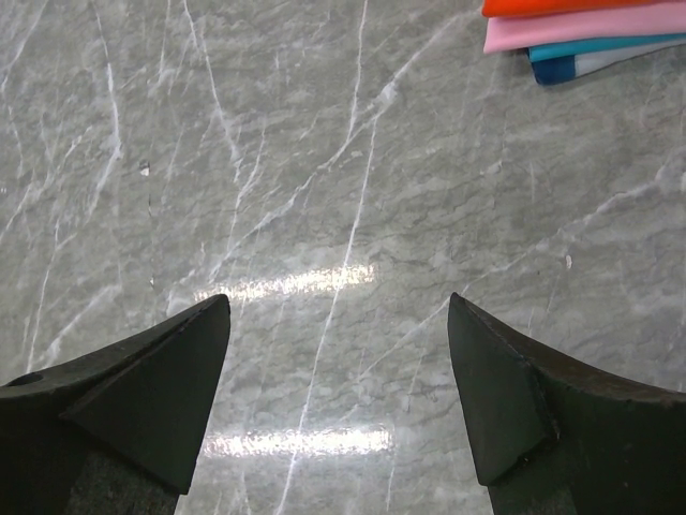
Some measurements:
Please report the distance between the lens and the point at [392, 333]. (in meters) 0.313m.
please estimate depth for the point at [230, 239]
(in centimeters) 35.8cm or so.
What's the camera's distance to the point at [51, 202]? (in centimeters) Depth: 41.6cm.
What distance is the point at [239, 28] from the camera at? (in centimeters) I'd estimate 38.2cm.
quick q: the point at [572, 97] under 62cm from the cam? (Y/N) Y
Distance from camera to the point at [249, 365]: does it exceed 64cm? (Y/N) N
